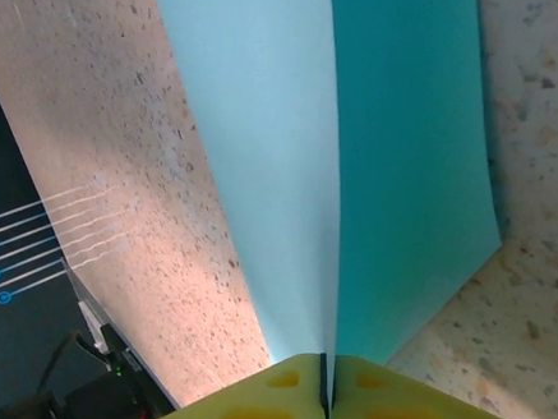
Give me the depth of the point at (x=124, y=178). Give it in cm. Return JSON.
Answer:
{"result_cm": 26}
Straight-line distance, the point at (x=74, y=417) to the point at (x=505, y=107), in cm? Return JSON.
Answer:
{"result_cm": 50}
which is deeper the point at (x=74, y=417) or the point at (x=505, y=107)
Return JSON.
Answer:
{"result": "point at (x=74, y=417)"}
Depth estimate for the point at (x=396, y=258), please. Give it in cm. Return JSON.
Answer:
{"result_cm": 8}
Which one's nearer, the point at (x=105, y=401) or the point at (x=510, y=134)? Return JSON.
Answer:
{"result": "point at (x=510, y=134)"}
